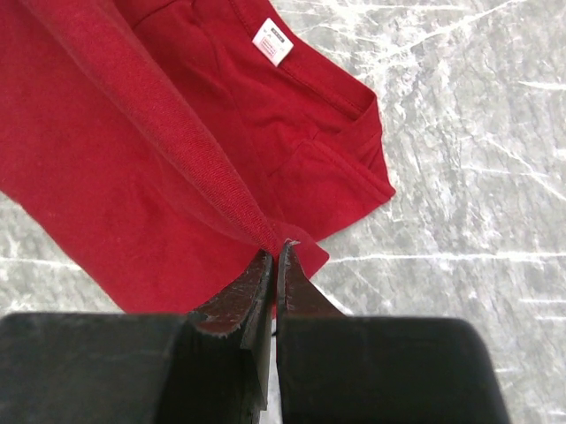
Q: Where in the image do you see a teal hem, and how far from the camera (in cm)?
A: I can't spot any teal hem.
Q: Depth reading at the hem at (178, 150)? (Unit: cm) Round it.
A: 13 centimetres
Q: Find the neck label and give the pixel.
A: (272, 41)
